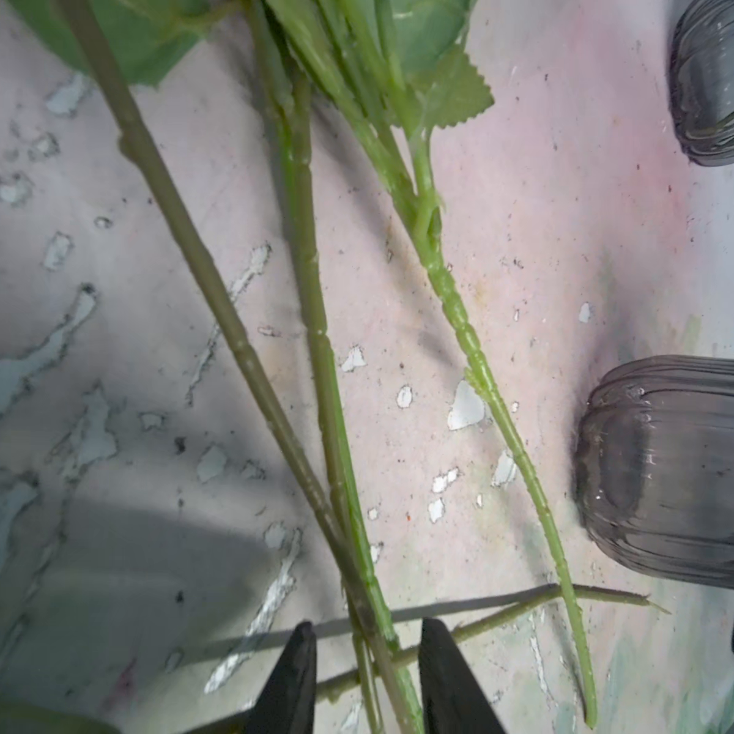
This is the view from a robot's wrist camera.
lateral/vertical alignment correction for the stem seen at (136,144)
Measure in centimetres. -> 4.7 cm left, 9.4 cm up
Aligning with the leaf seen at (454,93). Lateral correction? Vertical correction, in centimetres? -> 2.3 cm right, 10.6 cm up
Robot, how far forward along the gripper's axis is the leaf seen at (454,93) from your fingertips, in centimetres? -> approximately 6.2 cm
